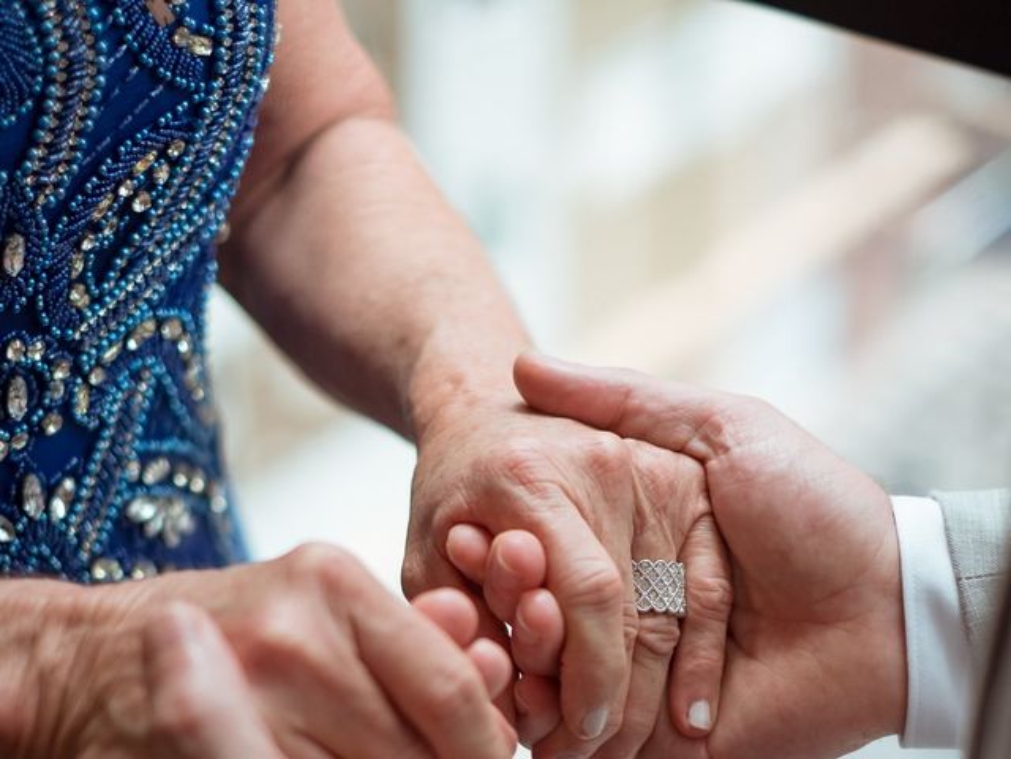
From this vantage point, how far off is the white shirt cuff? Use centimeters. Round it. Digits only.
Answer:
73
